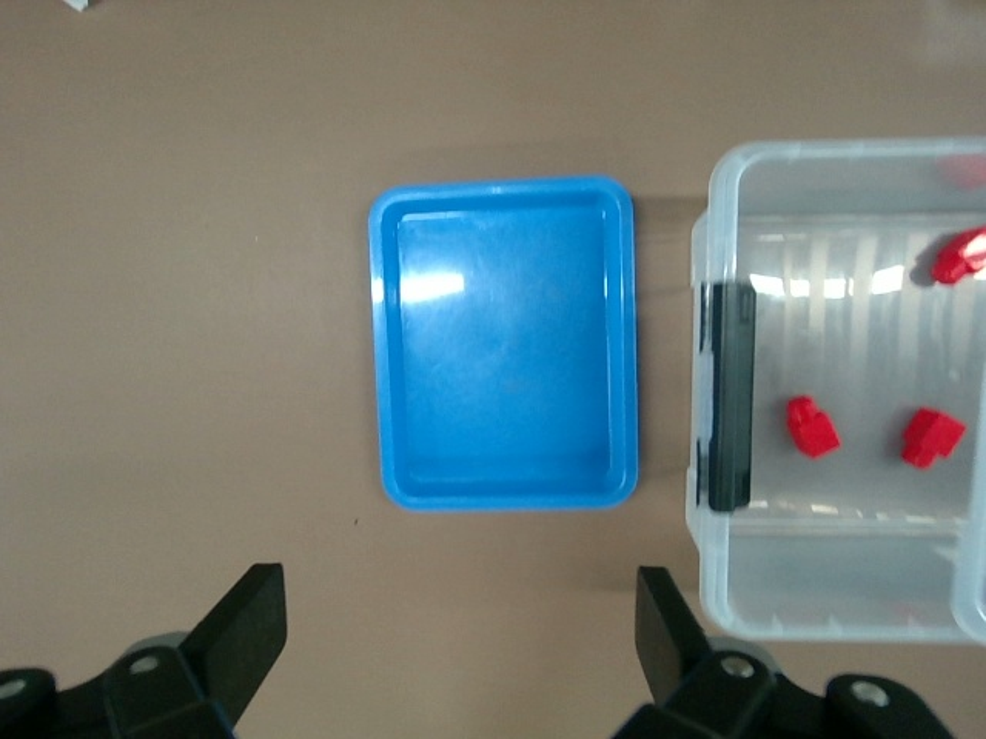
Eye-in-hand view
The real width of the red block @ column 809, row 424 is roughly 0.04 metres.
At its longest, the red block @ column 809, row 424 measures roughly 0.06 metres.
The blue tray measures 0.26 metres across.
